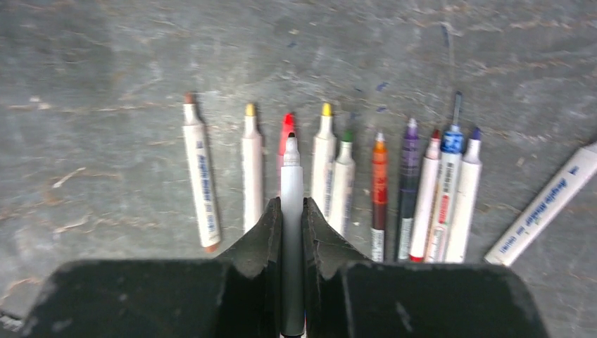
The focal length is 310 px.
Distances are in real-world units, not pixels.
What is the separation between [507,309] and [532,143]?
0.190 metres

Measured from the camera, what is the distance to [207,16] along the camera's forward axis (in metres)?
0.182

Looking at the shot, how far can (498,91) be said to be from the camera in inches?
6.79

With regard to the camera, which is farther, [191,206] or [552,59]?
[191,206]

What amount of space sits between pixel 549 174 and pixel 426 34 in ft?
0.372

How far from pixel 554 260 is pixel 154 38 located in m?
0.294

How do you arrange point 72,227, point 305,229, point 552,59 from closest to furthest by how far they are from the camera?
point 305,229
point 552,59
point 72,227

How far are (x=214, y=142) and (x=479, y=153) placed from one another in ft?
0.552

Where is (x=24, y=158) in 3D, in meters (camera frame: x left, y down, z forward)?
(0.207, -0.009, 0.229)

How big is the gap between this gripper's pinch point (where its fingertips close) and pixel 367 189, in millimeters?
70

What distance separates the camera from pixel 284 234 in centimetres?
10.5

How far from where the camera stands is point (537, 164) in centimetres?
18.1

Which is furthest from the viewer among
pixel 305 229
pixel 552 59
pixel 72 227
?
pixel 72 227

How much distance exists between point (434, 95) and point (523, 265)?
0.130 m

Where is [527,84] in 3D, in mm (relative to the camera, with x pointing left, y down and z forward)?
(-130, -48, 170)

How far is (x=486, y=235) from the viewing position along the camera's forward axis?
0.198 metres

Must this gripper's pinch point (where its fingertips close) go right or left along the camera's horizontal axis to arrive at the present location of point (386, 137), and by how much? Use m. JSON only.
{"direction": "right", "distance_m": 0.057}

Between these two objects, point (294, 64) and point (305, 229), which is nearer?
point (305, 229)

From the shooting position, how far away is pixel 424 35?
169mm

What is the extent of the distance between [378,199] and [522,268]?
110 millimetres

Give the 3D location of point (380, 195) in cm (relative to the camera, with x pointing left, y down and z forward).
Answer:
(-5.3, 1.6, 19.2)

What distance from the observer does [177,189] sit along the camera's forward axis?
21.9 cm

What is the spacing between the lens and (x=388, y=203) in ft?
0.655

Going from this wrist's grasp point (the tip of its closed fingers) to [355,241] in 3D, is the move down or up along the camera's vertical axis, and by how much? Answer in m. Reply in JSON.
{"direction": "down", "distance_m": 0.033}

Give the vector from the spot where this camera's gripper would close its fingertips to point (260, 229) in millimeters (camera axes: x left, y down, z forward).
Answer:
(11, 3, -48)

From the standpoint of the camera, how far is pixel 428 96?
0.178 metres

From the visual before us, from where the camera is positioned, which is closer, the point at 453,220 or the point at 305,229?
the point at 305,229
